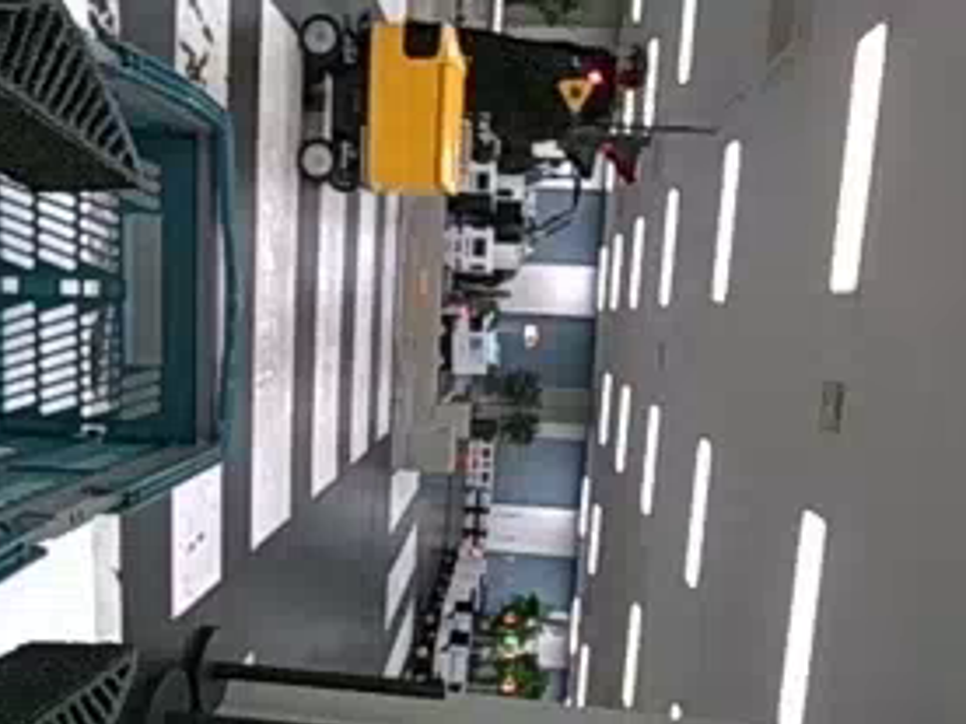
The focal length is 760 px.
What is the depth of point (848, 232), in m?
3.76
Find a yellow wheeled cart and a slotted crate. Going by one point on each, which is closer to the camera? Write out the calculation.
Yellow wheeled cart: pixel (386, 68), depth ≈ 335.7 cm
Slotted crate: pixel (103, 372), depth ≈ 45.1 cm
Comparison: 45.1 < 335.7
Closer: slotted crate
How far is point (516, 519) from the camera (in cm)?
1406.0
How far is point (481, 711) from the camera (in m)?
2.97
